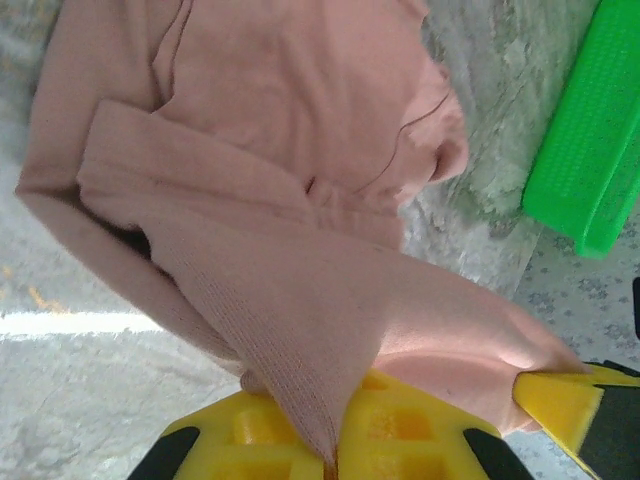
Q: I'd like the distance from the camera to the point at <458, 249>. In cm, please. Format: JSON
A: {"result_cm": 47.4}
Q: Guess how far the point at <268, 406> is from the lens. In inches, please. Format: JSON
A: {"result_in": 2.8}
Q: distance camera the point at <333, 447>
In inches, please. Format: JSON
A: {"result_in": 2.5}
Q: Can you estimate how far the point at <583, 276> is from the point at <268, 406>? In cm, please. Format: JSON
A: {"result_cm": 79.2}
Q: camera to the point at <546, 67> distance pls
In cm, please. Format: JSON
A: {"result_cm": 46.9}
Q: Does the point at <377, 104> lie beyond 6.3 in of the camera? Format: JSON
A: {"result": true}
